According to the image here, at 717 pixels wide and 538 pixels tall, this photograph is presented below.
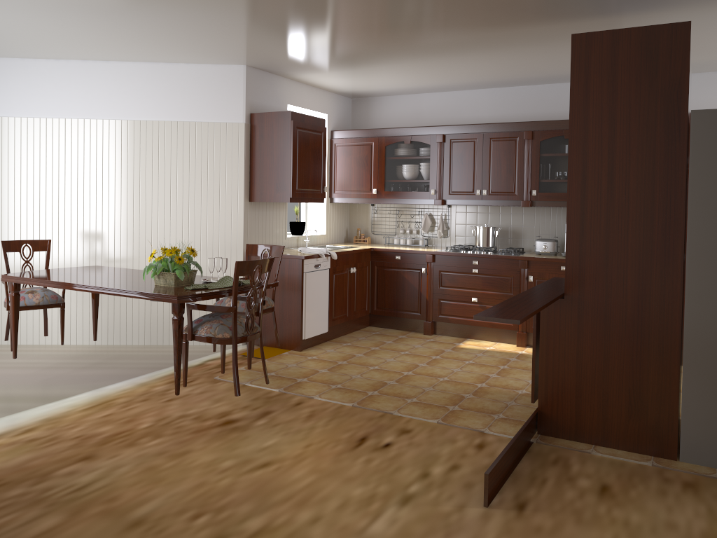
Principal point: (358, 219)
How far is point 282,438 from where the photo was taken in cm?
332

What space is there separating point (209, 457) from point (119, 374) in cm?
174

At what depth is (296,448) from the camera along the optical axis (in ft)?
10.5

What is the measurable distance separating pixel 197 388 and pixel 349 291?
2060 mm

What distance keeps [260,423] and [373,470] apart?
0.87 m

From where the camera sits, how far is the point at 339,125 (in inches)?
269

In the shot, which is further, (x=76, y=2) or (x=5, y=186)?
(x=5, y=186)

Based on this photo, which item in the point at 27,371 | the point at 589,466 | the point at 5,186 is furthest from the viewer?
the point at 5,186

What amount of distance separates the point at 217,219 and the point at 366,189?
171cm

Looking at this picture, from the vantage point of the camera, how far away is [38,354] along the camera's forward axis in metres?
5.02

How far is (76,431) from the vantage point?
11.1 ft

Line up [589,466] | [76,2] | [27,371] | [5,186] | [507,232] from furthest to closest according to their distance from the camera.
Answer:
[507,232], [5,186], [27,371], [76,2], [589,466]

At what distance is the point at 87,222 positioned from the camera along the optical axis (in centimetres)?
534

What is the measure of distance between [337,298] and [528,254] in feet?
5.95

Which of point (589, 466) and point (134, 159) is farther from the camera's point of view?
point (134, 159)

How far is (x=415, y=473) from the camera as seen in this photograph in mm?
2923

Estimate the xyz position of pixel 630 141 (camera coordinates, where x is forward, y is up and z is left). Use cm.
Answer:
(318, 40, -140)

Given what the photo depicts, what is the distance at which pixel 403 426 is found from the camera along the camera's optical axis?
11.6 feet

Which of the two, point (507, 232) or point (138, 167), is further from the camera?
point (507, 232)

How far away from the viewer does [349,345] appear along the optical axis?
5469 mm

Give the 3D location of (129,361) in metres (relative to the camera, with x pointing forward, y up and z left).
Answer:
(4.86, -1.11, 1.80)

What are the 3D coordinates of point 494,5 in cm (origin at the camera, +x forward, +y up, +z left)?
(365, 126, -80)

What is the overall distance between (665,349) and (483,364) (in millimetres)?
1935
